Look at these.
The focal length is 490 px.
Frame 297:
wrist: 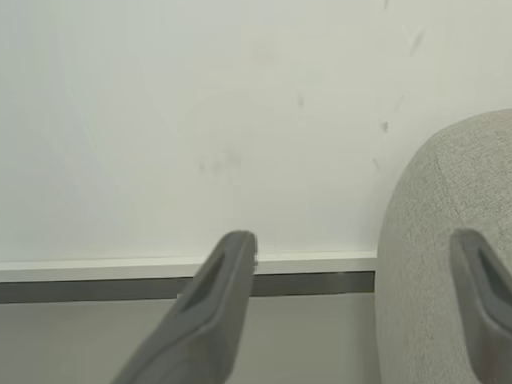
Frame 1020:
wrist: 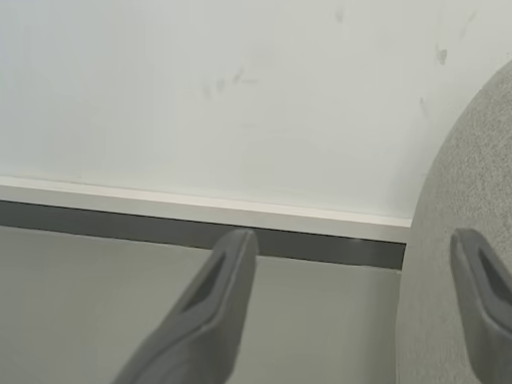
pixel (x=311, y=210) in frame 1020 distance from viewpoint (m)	0.51
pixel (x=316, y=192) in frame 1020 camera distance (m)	0.50
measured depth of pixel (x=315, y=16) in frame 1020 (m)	0.40
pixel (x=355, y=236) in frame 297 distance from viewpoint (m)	0.61
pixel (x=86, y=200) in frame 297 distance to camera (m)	0.64
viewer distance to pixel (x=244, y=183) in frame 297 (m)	0.59
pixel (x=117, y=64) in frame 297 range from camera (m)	0.54
